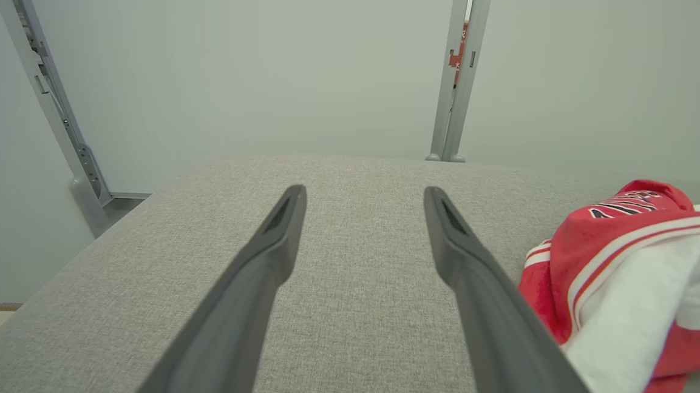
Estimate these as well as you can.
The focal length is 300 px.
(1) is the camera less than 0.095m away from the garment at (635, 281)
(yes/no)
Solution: No.
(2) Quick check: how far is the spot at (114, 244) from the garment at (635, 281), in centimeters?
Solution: 42.8
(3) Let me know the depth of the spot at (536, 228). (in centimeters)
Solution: 30.9
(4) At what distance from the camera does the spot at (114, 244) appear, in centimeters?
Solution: 31.0
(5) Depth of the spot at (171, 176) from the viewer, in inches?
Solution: 34.0
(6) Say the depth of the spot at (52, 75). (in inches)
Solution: 28.3
